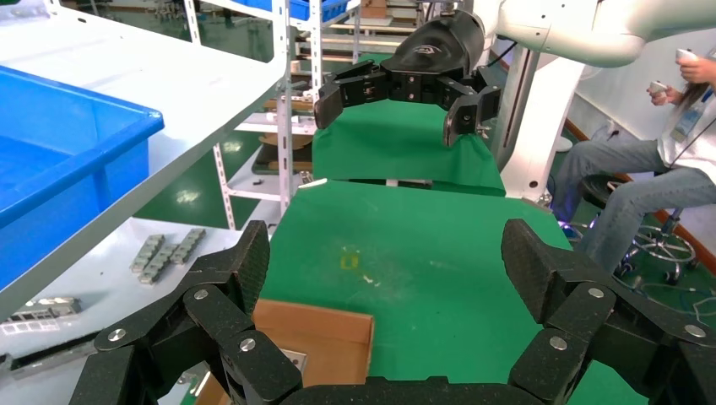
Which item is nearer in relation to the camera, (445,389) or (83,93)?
(445,389)

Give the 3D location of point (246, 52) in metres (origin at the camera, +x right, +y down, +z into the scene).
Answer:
(-1.191, -1.633, 3.863)

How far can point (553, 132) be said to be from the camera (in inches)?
70.70

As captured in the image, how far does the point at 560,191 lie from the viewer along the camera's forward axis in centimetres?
206.3

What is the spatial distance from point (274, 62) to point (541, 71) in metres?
1.41

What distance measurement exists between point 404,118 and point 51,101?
1.12 metres

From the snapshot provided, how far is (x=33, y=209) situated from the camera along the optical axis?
23.0 centimetres

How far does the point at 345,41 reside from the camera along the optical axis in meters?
2.54

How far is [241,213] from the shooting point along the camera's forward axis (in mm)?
2161

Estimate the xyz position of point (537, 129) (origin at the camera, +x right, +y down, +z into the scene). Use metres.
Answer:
(0.881, -0.384, 1.805)

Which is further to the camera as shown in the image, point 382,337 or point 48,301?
point 48,301

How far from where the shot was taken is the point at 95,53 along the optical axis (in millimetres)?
652

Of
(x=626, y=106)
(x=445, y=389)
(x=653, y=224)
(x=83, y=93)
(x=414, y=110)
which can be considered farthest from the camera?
(x=626, y=106)

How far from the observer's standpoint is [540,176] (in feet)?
6.33

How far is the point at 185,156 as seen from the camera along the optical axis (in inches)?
15.82

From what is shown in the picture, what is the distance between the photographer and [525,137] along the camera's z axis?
72.52 inches

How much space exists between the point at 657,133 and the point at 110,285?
3147 mm

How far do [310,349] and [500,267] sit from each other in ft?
1.25

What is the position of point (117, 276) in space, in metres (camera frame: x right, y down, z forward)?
(-0.509, 0.146, 0.769)

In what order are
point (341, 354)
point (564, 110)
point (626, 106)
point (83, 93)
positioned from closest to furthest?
point (83, 93) → point (341, 354) → point (564, 110) → point (626, 106)

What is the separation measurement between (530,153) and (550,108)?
9.46 inches

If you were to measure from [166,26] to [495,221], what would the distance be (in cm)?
503.5

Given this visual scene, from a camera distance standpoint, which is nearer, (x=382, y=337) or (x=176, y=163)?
(x=176, y=163)
